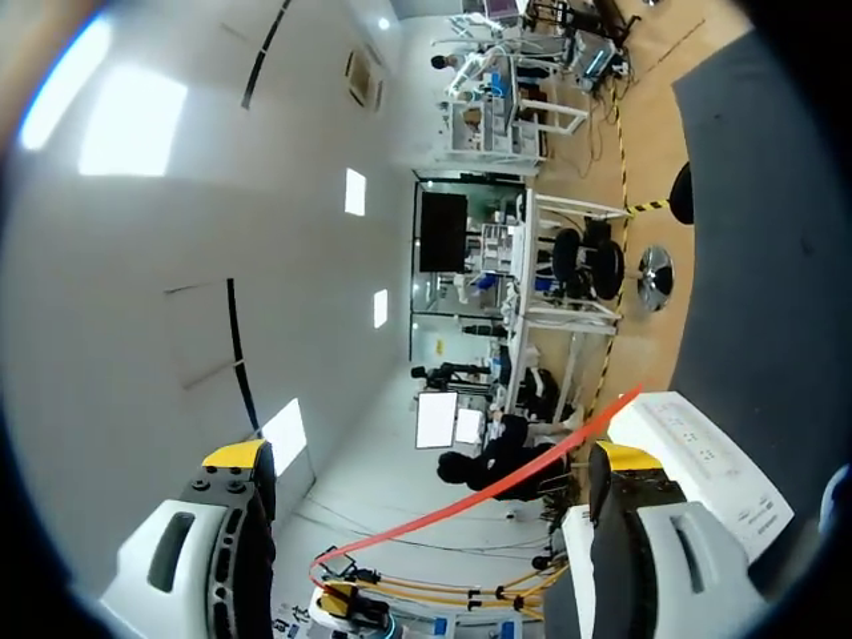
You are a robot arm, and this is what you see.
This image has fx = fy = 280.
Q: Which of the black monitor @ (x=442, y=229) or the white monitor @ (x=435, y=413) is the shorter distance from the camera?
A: The black monitor
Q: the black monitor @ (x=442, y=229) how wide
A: 34.4 cm
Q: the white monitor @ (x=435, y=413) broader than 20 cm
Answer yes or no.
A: Yes
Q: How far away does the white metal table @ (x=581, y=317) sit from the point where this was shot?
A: 181.8 cm
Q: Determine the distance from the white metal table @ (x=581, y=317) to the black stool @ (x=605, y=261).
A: 64.4 cm
